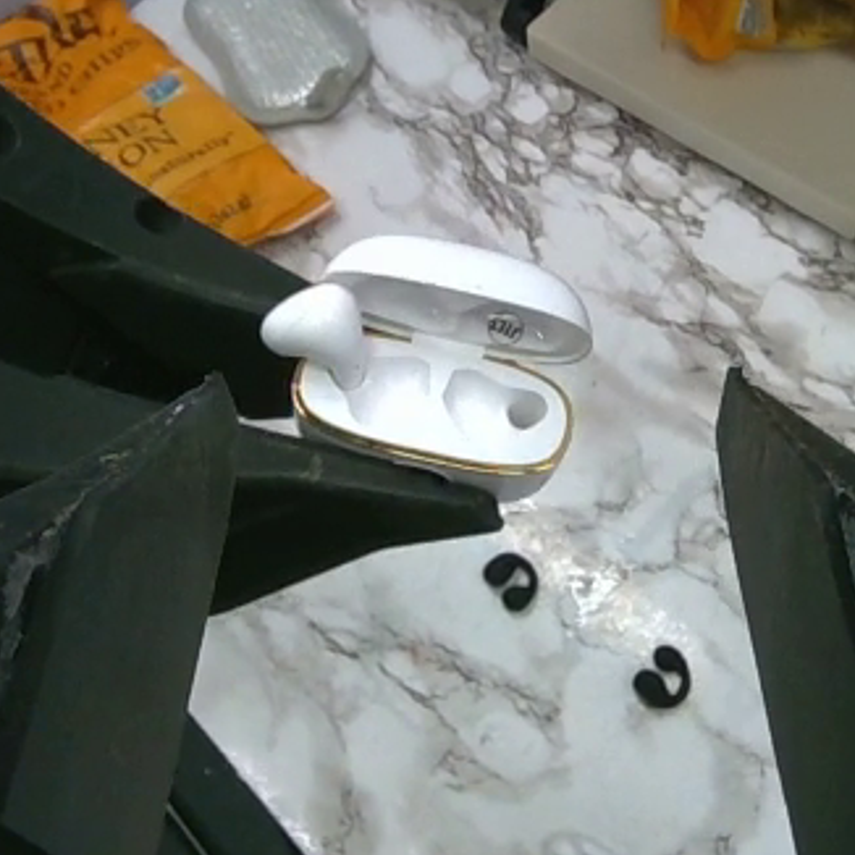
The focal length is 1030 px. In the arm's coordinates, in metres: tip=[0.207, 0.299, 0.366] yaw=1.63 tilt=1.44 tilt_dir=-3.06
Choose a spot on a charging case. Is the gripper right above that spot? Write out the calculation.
Charging case: at (452, 402)
Where the gripper would land: (618, 753)
Gap right in the picture ~ -0.012 m
Gap up in the picture ~ 0.021 m
Picture right, in the arm's axes = (cos(yaw), sin(yaw)) = (cos(1.63), sin(1.63)) = (-0.059, 0.998)
Picture up, in the arm's axes = (-sin(yaw), cos(yaw)) = (-0.998, -0.059)
Move = gap right * picture right + gap up * picture up = -0.012 * (-0.059, 0.998) + 0.021 * (-0.998, -0.059) = (-0.020, -0.013) m
Target = tip + move = (0.207, 0.299) + (-0.020, -0.013) = (0.187, 0.286) m
Distance to move = sqrt((-0.020)**2 + (-0.013)**2) = 0.024 m
Lined up (within 0.02 m)? 0.024 >= 0.02, so no
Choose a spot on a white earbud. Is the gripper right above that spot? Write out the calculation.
White earbud: at (313, 323)
Where the gripper would land: (618, 753)
Gap right in the picture ~ -0.033 m
Gap up in the picture ~ 0.029 m
Picture right, in the arm's axes = (cos(yaw), sin(yaw)) = (cos(1.63), sin(1.63)) = (-0.059, 0.998)
Picture up, in the arm's axes = (-sin(yaw), cos(yaw)) = (-0.998, -0.059)
Move = gap right * picture right + gap up * picture up = -0.033 * (-0.059, 0.998) + 0.029 * (-0.998, -0.059) = (-0.027, -0.035) m
Target = tip + move = (0.207, 0.299) + (-0.027, -0.035) = (0.180, 0.264) m
Distance to move = sqrt((-0.027)**2 + (-0.035)**2) = 0.044 m
Lined up (within 0.02 m)? 0.044 >= 0.02, so no
